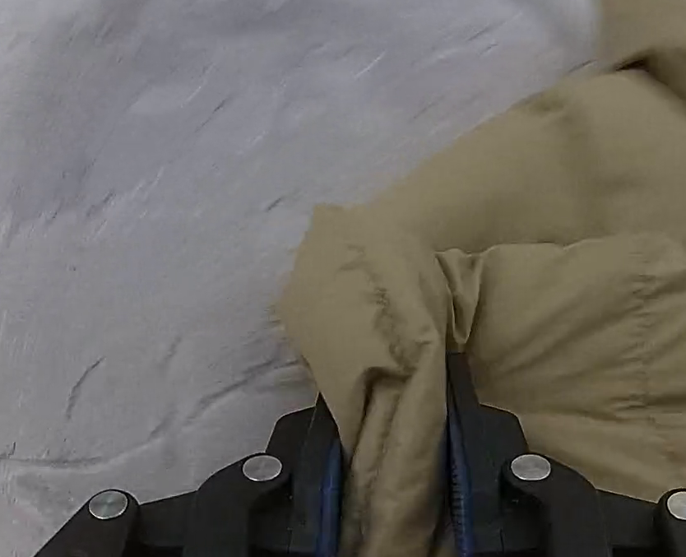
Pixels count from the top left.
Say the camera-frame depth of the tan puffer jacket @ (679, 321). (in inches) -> Approximately 4.4 inches.
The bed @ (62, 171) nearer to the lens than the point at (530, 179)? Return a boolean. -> false
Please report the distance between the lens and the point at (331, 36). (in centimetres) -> The camera is 20.9 centimetres from the point at (331, 36).
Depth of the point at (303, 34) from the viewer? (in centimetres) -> Roughly 20.8 centimetres.
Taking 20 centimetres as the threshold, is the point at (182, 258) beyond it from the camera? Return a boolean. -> false
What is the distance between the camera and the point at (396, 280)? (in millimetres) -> It's 107 millimetres away.
